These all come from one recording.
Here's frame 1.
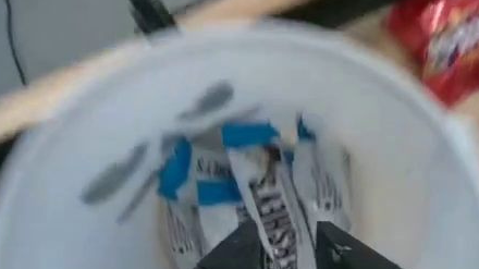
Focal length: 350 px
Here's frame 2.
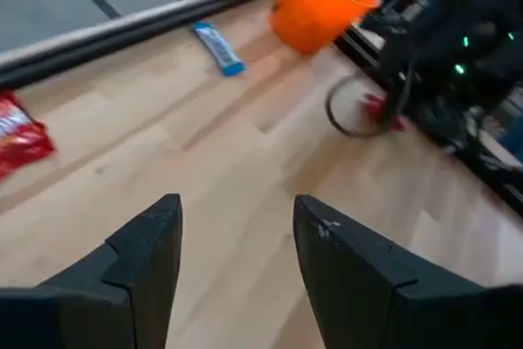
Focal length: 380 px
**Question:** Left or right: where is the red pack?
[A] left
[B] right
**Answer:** A

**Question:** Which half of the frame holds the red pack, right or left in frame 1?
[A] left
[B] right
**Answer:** B

